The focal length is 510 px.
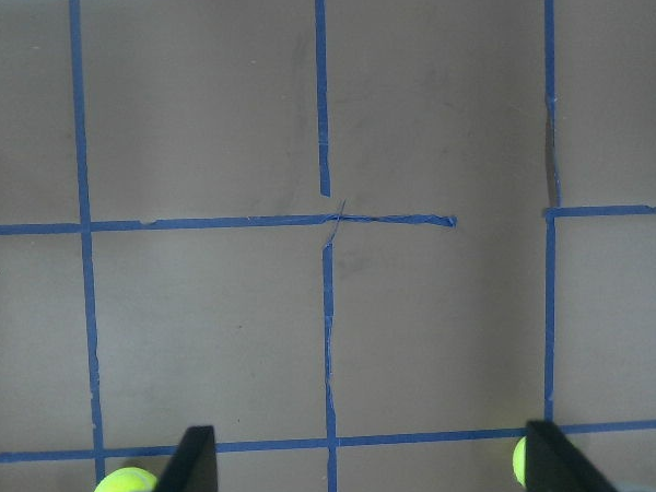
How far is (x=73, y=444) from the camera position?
0.530 metres

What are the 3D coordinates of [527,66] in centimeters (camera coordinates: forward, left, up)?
(52.6, -20.6, 18.6)

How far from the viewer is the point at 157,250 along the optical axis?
20.51 inches

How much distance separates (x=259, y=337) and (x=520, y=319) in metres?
0.280

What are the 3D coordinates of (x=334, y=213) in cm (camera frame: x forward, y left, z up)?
(52.7, -0.6, 3.3)

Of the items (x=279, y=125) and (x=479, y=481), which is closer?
(x=279, y=125)

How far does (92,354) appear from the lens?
524 mm

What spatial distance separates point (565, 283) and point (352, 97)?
30.0 cm

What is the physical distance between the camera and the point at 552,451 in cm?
12.6

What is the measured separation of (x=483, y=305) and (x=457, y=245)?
7.1 cm

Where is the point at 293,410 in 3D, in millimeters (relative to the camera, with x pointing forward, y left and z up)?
(538, 37, -175)

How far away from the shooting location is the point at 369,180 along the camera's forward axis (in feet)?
1.728

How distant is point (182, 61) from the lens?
0.510 metres

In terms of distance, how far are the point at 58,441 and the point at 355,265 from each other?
0.363m

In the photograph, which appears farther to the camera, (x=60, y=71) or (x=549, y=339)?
(x=549, y=339)

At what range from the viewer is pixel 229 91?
1.686 feet

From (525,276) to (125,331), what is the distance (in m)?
0.424

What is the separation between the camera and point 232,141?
1.697ft

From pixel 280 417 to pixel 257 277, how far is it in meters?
0.152

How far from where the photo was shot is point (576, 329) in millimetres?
548
